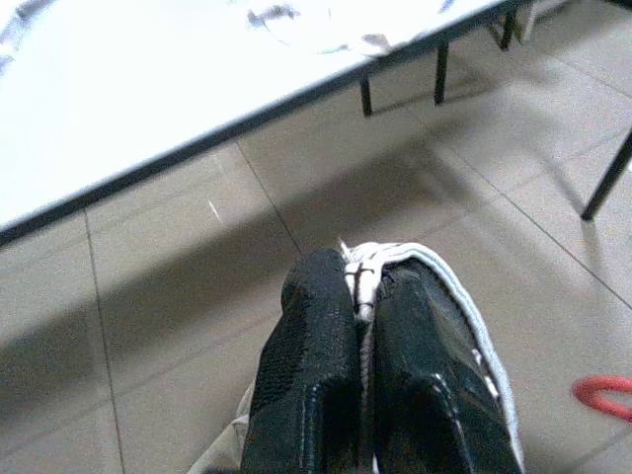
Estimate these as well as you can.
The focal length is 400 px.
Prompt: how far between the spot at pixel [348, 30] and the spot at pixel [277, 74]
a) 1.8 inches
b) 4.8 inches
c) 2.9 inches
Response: c

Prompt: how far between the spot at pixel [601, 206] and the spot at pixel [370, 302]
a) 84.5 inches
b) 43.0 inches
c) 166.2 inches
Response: b

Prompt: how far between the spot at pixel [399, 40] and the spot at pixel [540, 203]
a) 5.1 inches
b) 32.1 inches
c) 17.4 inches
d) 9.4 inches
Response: b

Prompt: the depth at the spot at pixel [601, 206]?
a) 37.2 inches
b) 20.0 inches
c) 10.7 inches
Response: a

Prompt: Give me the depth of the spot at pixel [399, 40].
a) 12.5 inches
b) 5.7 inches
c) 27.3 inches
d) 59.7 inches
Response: a

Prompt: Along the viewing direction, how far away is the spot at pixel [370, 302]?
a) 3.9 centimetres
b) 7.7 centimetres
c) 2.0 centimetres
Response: b

